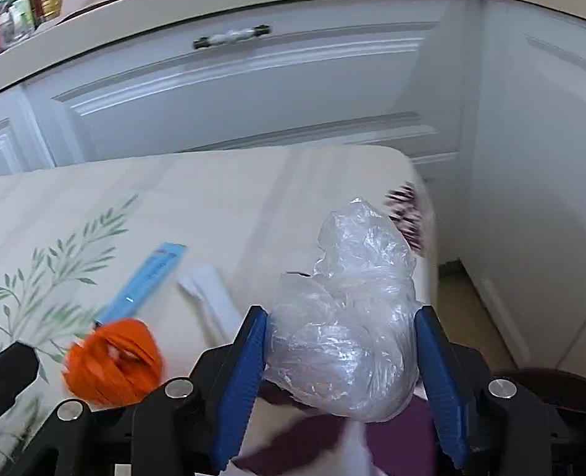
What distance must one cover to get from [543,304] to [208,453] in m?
0.636

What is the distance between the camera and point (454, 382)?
7.6 cm

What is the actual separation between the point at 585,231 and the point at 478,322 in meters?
0.444

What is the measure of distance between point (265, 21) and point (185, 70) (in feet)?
0.476

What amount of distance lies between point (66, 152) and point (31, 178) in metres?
0.199

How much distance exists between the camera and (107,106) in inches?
22.07

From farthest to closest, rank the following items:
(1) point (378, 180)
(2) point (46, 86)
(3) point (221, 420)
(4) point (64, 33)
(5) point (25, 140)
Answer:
(5) point (25, 140) > (2) point (46, 86) > (4) point (64, 33) > (1) point (378, 180) > (3) point (221, 420)

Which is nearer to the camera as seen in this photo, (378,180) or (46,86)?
(378,180)

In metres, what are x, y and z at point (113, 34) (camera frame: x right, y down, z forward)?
(-0.283, -0.299, 0.474)

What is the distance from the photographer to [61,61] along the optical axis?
19.30 inches

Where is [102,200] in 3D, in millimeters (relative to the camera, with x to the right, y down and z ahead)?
(-186, -34, 337)

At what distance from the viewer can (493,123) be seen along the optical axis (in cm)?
58.3

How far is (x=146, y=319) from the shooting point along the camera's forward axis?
214 mm

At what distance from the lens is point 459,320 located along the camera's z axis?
0.809 m

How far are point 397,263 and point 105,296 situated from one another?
19.8 centimetres

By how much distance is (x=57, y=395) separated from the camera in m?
0.177

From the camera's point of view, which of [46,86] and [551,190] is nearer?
[551,190]

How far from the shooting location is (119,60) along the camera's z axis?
1.673 feet

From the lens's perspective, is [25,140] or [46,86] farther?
[25,140]

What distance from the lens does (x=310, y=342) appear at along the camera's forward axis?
0.099 metres

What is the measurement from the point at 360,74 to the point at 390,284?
53.5 centimetres

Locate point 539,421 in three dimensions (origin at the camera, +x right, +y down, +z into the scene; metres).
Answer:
(0.048, 0.038, 0.058)

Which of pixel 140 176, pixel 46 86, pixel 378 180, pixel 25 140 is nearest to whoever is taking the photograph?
pixel 378 180
